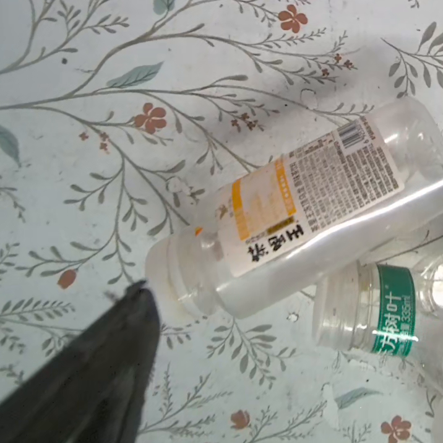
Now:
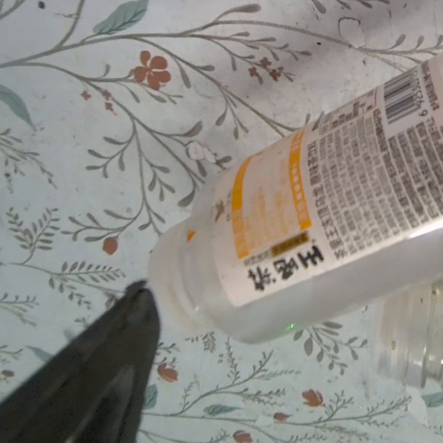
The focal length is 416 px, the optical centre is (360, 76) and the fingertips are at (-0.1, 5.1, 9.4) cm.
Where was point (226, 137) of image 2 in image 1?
[203, 173]
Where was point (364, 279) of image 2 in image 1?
[327, 250]
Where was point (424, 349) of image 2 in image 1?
[353, 318]
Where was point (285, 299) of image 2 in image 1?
[273, 267]
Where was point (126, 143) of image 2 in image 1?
[111, 178]
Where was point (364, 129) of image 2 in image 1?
[329, 152]
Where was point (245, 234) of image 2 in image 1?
[246, 223]
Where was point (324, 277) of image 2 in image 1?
[303, 246]
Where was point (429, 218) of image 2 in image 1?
[370, 201]
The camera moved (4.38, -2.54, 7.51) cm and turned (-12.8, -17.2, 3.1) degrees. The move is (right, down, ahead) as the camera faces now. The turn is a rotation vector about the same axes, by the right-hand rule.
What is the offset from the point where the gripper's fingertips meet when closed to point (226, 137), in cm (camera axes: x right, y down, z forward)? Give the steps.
Same point in image 1: (203, 173)
Lens distortion: small
Without the rotation = (203, 173) rotated by (12.8, 17.2, -3.1) degrees = (340, 79)
Shift in x = 340 - 226 = 114 px
Pixels from centre = 340 - 360 = -20 px
Depth = (focal length * move right - pixels from centre * move ahead) / shift = (416 * 4.38 - (-20) * 7.51) / 114 = (1822.08 - (-150.2)) / 114 = 1972.28 / 114 = 17.3 cm
Right of the camera ~ -5.5 cm
Down from the camera ~ 2.4 cm
From the fingertips = (right, down, depth) - fingertips = (-5.5, 2.4, 17.3) - (-0.1, 5.1, 9.4) = (-5.4, -2.7, 7.9) cm
If I closed now, would that point be between the fingertips? no
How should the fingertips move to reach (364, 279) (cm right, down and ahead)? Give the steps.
Same point in image 1: (327, 250)
Lens distortion: small
Without the rotation = (327, 250) rotated by (12.8, 17.2, -3.1) degrees = (459, 149)
Shift in y = 149 - 279 = -130 px
Pixels from centre = 149 - 76 = 73 px
Depth = (focal length * move down - pixels from centre * move ahead) / shift = (416 * (-2.54) - 73 * 7.51) / (-130) = (-1056.64 - 548.23) / (-130) = -1604.87 / (-130) = 12.3 cm
Right of the camera ~ 0.1 cm
Down from the camera ~ 5.7 cm
From the fingertips = (right, down, depth) - fingertips = (0.1, 5.7, 12.3) - (-0.1, 5.1, 9.4) = (0.2, 0.6, 2.9) cm
If I closed now, would that point be between the fingertips? no
